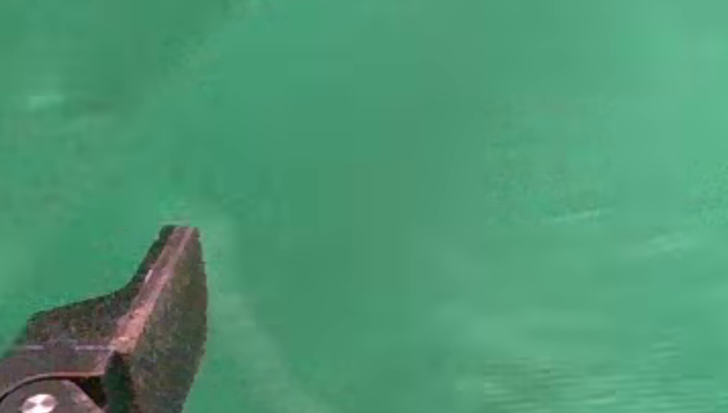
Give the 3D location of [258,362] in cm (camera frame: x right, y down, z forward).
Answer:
(-2.2, 3.4, 19.4)

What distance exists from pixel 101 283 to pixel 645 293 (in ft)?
0.385

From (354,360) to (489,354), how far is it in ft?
0.095

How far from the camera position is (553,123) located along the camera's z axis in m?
0.187

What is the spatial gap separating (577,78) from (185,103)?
8.5cm

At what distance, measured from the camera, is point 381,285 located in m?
0.191

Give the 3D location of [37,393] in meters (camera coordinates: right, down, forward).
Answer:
(-0.039, 0.023, 0.112)

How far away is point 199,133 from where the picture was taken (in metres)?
0.197

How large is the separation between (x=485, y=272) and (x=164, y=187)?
72mm

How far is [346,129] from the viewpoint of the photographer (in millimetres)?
193

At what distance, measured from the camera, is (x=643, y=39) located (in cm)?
18.5

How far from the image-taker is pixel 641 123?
185 mm

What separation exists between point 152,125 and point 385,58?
0.053 m

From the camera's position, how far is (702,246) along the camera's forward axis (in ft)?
0.599

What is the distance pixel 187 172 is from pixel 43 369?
3.30 inches

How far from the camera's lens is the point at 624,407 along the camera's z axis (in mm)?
184

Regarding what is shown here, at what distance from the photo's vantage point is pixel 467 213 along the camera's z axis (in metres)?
0.189

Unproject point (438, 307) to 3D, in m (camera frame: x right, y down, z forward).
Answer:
(0.016, 0.022, 0.189)
